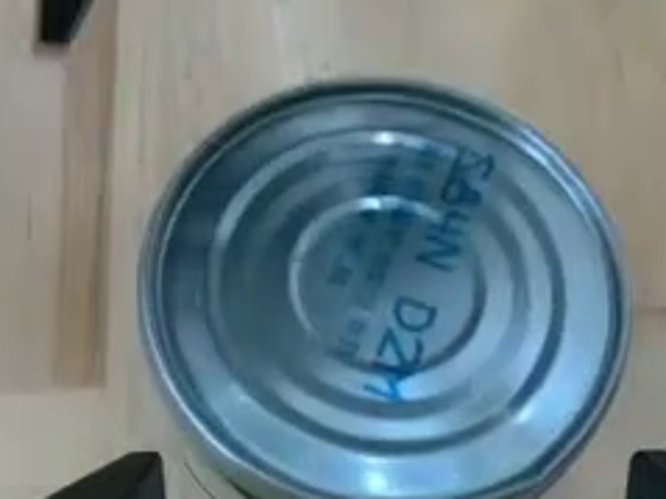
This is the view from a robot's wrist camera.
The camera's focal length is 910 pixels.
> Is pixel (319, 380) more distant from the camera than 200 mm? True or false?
false
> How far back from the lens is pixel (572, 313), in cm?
14.7 cm
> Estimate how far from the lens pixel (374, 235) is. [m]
0.154 m
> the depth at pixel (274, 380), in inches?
5.5 in
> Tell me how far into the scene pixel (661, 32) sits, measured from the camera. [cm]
23.0 cm
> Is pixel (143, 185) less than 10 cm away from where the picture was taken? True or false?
false
